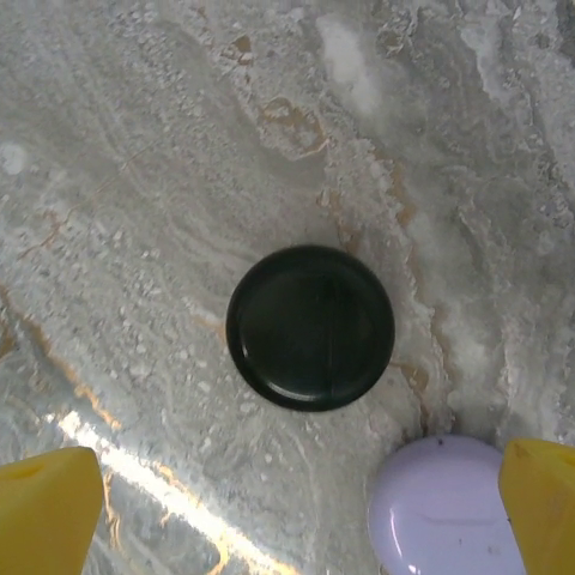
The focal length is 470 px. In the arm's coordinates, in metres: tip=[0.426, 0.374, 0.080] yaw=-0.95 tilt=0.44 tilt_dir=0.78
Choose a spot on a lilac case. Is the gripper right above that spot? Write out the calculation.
Lilac case: pixel (443, 509)
Where the gripper would land: (310, 409)
Error right in the image ~ 0.037 m
Error up in the image ~ -0.028 m
Image right, in the arm's axes = (cos(yaw), sin(yaw)) = (cos(-0.95), sin(-0.95)) = (0.582, -0.813)
Image up, in the arm's axes = (-sin(yaw), cos(yaw)) = (0.813, 0.582)
Move = error right * image right + error up * image up = 0.037 * (0.582, -0.813) + (-0.028) * (0.813, 0.582) = (-0.001, -0.046) m
Goal = tip + move = (0.426, 0.374) + (-0.001, -0.046) = (0.425, 0.328) m
Distance to move = sqrt((-0.001)**2 + (-0.046)**2) = 0.046 m
Lined up (within 0.02 m)? 0.046 >= 0.02, so no
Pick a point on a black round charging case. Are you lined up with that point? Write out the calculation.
Black round charging case: pixel (310, 327)
Where the gripper would land: (310, 409)
Error right in the image ~ 0.000 m
Error up in the image ~ 0.024 m
Image right, in the arm's axes = (cos(yaw), sin(yaw)) = (cos(-0.95), sin(-0.95)) = (0.582, -0.813)
Image up, in the arm's axes = (-sin(yaw), cos(yaw)) = (0.813, 0.582)
Move = error right * image right + error up * image up = 0.000 * (0.582, -0.813) + 0.024 * (0.813, 0.582) = (0.020, 0.014) m
Goal = tip + move = (0.426, 0.374) + (0.020, 0.014) = (0.446, 0.388) m
Distance to move = sqrt(0.020**2 + 0.014**2) = 0.024 m
Lined up (within 0.02 m)? 0.024 >= 0.02, so no
